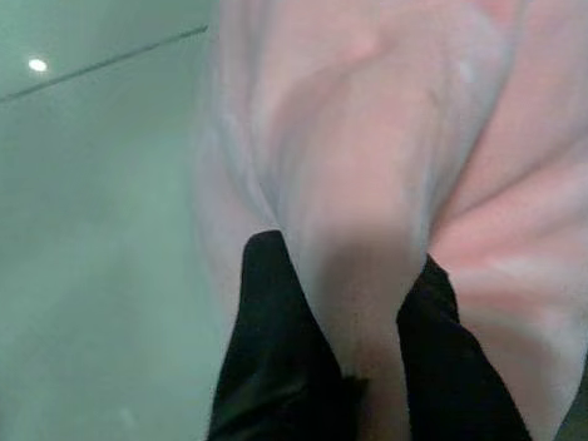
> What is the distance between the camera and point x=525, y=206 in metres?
The camera sees point x=525, y=206 at a depth of 0.109 metres.
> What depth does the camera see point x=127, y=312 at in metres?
The camera's distance to point x=127, y=312 comes out to 0.445 metres.
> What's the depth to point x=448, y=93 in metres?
Point x=448, y=93 lies at roughly 0.085 metres from the camera.
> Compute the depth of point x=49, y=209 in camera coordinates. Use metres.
From the look of it, point x=49, y=209 is 0.474 metres from the camera.
